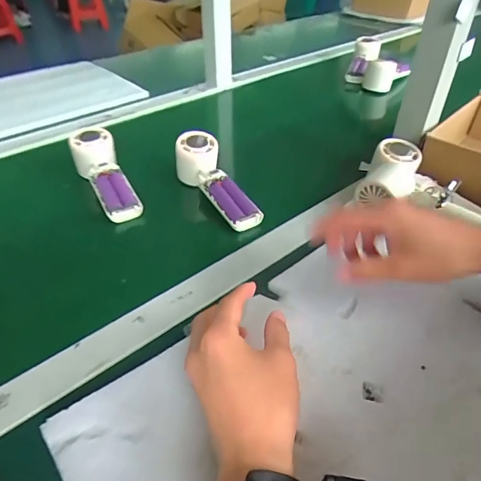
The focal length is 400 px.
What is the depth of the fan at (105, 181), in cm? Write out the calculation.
Edge pixels: (82, 129), (124, 222)
Actual size ~ 13.7 cm
Size in pixels = sqrt((124 - 82)**2 + (222 - 129)**2) = 102 px
Depth = focal length * actual size / size in pixels = 400 * 13.7 / 102 = 53.7 cm
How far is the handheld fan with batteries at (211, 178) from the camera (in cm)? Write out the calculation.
Edge pixels: (181, 133), (243, 231)
Actual size ~ 15.1 cm
Size in pixels = sqrt((243 - 181)**2 + (231 - 133)**2) = 116 px
Depth = focal length * actual size / size in pixels = 400 * 15.1 / 116 = 52.1 cm
